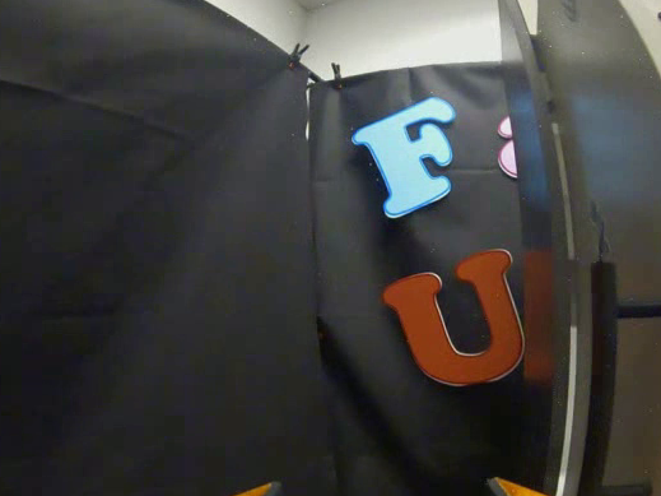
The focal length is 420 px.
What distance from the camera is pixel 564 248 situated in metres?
0.319

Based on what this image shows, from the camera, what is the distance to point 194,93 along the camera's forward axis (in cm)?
68.4

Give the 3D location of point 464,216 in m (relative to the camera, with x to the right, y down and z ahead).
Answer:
(0.303, -0.089, 0.915)

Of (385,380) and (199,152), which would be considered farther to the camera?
(385,380)

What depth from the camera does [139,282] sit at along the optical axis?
0.590 m

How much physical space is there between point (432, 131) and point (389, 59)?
0.511 meters

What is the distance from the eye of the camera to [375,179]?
3.322ft

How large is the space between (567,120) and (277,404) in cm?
76.1

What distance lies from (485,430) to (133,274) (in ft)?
2.769

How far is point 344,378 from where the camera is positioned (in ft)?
3.145

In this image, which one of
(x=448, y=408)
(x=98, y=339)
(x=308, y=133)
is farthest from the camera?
(x=308, y=133)

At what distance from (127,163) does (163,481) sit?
0.576m

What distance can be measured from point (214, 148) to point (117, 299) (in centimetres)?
34.9

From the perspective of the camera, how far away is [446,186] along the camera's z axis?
938 mm

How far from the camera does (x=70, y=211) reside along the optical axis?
49.7 centimetres

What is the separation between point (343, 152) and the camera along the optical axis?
1029 mm

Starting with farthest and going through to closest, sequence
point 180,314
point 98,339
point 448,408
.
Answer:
point 448,408, point 180,314, point 98,339

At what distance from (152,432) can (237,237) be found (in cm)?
42.0

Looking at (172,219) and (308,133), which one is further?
(308,133)

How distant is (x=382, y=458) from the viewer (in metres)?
0.917

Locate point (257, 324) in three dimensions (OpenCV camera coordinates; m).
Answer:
(-0.144, 0.164, 0.784)

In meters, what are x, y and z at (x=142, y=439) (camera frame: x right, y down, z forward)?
(-0.315, 0.321, 0.539)

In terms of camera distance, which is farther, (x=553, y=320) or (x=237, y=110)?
(x=237, y=110)
